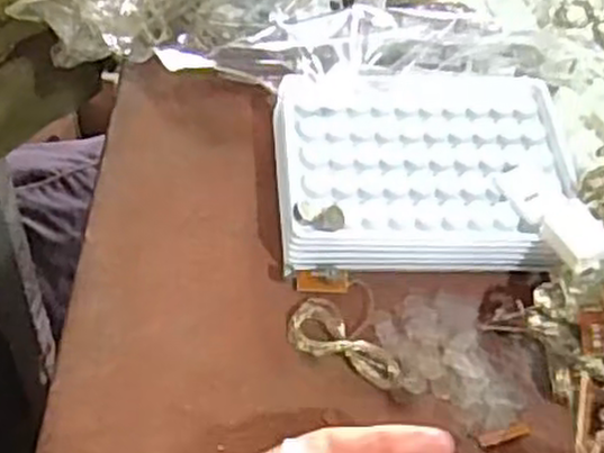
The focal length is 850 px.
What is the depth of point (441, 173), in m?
0.380
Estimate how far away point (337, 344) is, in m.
0.345
